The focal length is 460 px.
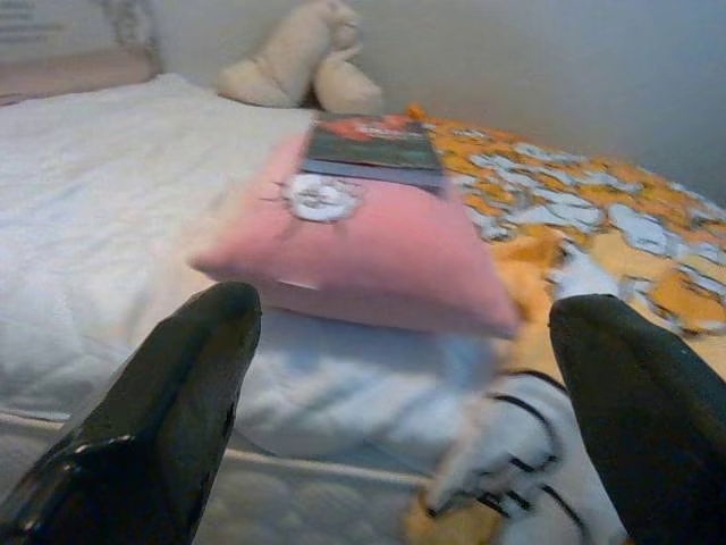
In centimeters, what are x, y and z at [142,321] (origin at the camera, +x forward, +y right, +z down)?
(42.2, -20.4, 4.3)

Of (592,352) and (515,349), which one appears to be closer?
(592,352)

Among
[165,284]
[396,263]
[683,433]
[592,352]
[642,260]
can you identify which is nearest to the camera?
[683,433]

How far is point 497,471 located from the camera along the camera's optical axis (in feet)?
1.25

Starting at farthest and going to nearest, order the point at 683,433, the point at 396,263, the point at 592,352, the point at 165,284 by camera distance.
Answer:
the point at 165,284, the point at 396,263, the point at 592,352, the point at 683,433

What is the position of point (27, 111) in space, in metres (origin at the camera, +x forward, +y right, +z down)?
(0.889, -0.651, -0.314)

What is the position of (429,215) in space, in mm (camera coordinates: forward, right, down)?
(406, 56, -52)

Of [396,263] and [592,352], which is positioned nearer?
[592,352]

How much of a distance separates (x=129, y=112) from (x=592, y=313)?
1129 mm

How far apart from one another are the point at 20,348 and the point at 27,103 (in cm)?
79.5

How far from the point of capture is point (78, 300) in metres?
0.42

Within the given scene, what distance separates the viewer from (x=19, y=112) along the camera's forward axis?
2.868 ft

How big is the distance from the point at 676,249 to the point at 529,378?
1.689 ft

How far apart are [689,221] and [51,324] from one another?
41.20 inches

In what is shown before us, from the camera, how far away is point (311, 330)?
1.399ft

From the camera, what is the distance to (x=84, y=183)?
0.62 m

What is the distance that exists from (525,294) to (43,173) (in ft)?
2.09

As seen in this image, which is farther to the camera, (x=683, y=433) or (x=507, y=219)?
(x=507, y=219)

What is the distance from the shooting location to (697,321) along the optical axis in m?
0.52

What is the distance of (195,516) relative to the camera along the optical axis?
0.07 meters

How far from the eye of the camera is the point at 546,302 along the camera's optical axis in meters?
0.44

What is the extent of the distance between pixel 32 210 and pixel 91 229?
0.08 metres

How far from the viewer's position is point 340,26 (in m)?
1.30
